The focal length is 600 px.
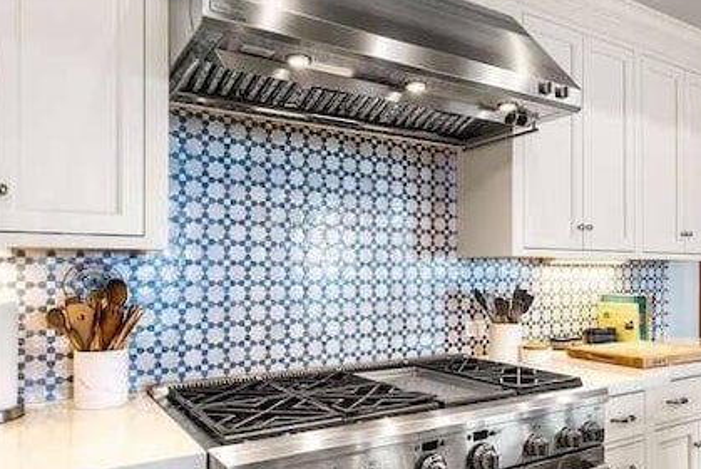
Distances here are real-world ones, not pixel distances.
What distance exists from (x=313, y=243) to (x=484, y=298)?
0.80 m

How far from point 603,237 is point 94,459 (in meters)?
2.04

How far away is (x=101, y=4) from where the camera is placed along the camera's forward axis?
162 centimetres

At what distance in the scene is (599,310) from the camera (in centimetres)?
288

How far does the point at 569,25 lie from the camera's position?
95.1 inches

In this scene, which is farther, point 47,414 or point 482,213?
point 482,213

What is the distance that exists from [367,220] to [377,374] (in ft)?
1.89

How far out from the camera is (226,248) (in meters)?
2.04

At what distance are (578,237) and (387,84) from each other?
112 centimetres

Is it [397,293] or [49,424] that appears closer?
[49,424]

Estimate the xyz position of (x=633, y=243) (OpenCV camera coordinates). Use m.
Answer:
(1.26, 0.04, 2.58)

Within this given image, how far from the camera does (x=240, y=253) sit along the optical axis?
6.77 feet

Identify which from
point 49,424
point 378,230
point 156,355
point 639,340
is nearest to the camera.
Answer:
point 49,424

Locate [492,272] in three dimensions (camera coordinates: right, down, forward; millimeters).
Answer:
(629, 166, 2604)

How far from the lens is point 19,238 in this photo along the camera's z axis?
1.51 m

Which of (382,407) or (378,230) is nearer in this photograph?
(382,407)

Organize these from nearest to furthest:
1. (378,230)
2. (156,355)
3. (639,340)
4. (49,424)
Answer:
1. (49,424)
2. (156,355)
3. (378,230)
4. (639,340)

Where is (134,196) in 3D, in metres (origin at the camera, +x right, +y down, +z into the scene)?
(-0.55, -0.09, 1.64)

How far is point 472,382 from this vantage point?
198 centimetres

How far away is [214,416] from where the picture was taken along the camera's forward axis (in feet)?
5.05

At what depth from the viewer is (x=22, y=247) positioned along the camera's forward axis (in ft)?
5.05

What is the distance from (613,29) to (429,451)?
1990 mm

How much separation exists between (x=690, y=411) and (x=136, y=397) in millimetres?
2055
